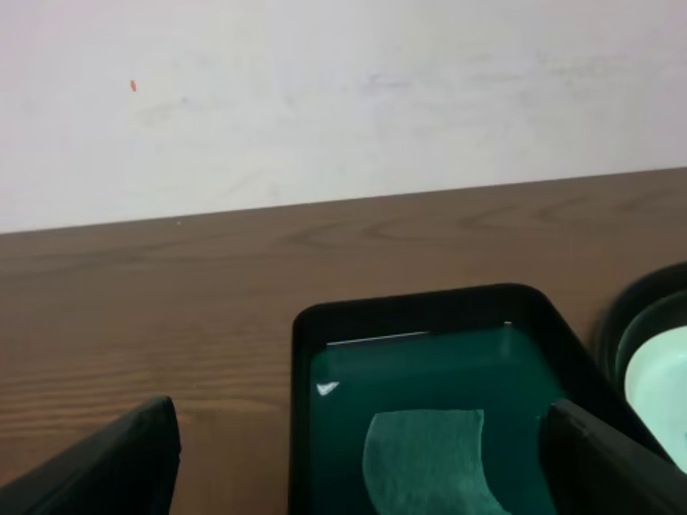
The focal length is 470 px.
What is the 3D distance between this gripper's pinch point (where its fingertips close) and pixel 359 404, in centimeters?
22.3

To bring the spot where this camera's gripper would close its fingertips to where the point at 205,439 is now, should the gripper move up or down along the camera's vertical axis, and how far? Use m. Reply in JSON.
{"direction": "down", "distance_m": 0.083}

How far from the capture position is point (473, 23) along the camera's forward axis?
0.518 metres

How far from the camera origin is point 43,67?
0.522m

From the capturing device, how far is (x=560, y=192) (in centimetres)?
58.1

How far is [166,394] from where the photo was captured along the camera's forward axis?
1.113 ft

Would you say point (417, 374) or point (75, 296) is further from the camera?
point (75, 296)

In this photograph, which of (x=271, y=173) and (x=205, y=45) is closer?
(x=205, y=45)

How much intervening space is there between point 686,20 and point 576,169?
0.202 meters

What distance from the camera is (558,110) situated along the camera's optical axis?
1.864 ft

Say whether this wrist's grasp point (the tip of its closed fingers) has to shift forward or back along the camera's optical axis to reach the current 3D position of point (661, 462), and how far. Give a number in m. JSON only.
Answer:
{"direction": "back", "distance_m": 0.029}

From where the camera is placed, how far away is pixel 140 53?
519 mm

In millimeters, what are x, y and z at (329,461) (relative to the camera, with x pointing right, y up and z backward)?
(-8, -120, -274)

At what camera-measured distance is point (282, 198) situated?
1.989 ft

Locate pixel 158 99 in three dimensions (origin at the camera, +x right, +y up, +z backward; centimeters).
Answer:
(-21.3, 18.3, -54.2)

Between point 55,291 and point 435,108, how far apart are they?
46.5 centimetres

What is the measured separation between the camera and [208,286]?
460 millimetres

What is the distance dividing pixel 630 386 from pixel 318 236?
341 mm

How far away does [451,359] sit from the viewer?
337 mm

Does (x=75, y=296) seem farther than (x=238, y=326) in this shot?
Yes

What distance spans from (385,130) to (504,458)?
1.349 feet

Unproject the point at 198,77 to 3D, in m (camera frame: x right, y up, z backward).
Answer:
(-0.165, 0.204, -0.533)

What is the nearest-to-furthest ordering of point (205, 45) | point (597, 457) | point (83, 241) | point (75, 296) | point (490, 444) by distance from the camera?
point (597, 457) → point (490, 444) → point (75, 296) → point (205, 45) → point (83, 241)

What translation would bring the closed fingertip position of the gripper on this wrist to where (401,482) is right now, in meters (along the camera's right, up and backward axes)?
(0.027, -0.081, -0.139)

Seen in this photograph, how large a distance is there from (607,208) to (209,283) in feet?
1.500

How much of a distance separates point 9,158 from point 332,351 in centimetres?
48.6

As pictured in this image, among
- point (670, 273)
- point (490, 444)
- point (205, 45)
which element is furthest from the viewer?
point (205, 45)
